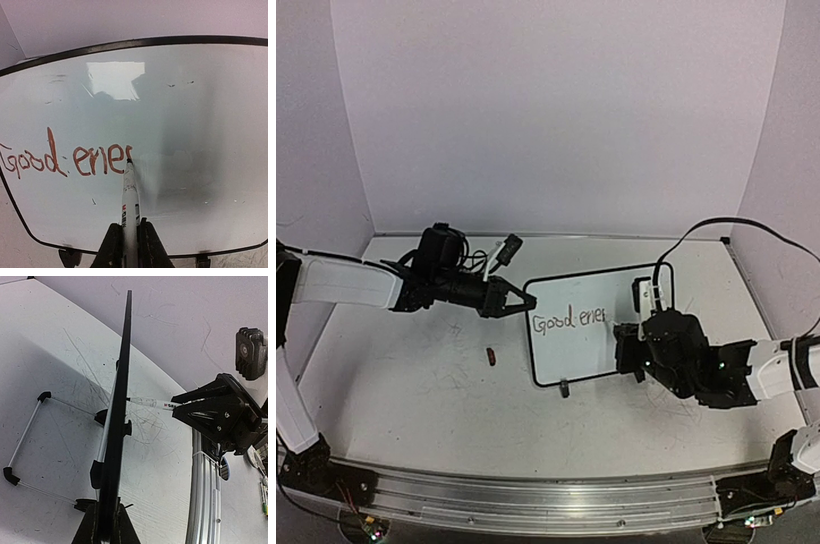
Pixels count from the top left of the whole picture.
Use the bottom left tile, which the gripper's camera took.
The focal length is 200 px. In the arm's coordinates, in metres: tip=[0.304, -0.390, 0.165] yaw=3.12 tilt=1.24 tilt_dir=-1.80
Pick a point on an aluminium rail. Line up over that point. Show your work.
Aluminium rail: at (204, 506)
Going straight down, the gripper lands at: (38, 530)
Offset right in the image ≈ 0.339 m
Offset up in the image ≈ 0.060 m
Image right, in the arm's axes = (cos(yaw), sin(yaw)) = (cos(3.12), sin(3.12)) = (-1.000, 0.022)
Image up, in the arm's axes = (-sin(yaw), cos(yaw)) = (-0.022, -1.000)
Move = offset right · image right + offset up · image up = 0.339 · (-1.000, 0.022) + 0.060 · (-0.022, -1.000) = (-0.340, -0.053) m
New position = tip + move = (0.304, -0.390) + (-0.340, -0.053) = (-0.036, -0.443) m
Distance to move = √((-0.340)² + (-0.053)²) = 0.344 m
Lined up before moving (within 0.02 m)? 0.344 ≥ 0.02, so no
